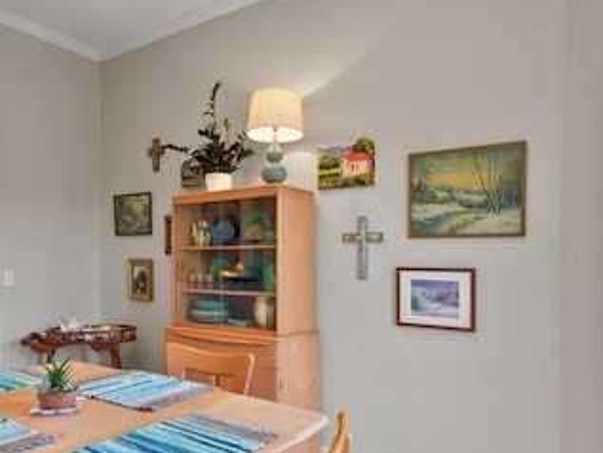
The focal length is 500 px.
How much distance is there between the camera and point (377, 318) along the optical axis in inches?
105

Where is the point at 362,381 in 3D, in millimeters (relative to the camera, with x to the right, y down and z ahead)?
(309, 844, 2696)

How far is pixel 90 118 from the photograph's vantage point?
150 inches

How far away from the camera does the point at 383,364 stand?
2.65 meters

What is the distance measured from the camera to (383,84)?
8.97 feet

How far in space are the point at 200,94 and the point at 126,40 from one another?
89 centimetres

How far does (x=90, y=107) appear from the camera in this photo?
12.5ft

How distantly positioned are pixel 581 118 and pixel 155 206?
2549 millimetres

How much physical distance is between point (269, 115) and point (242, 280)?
921 mm

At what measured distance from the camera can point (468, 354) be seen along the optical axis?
2444 mm

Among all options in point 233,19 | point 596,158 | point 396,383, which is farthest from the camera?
point 233,19

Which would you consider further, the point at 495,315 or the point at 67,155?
the point at 67,155

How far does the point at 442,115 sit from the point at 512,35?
43 cm

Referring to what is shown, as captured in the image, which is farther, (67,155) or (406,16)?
(67,155)

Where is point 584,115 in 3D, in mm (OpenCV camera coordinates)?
(1134, -442, 2240)

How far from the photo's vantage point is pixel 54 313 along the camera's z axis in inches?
135

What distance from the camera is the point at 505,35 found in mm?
2463

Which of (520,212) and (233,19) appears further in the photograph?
(233,19)

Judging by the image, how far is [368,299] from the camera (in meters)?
2.71

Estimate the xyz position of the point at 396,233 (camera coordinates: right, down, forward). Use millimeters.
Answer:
(466, 46, 2651)

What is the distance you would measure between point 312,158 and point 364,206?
0.42m

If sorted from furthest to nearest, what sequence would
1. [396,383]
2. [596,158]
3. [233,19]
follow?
[233,19] → [396,383] → [596,158]

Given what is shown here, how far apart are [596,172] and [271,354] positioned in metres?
1.61
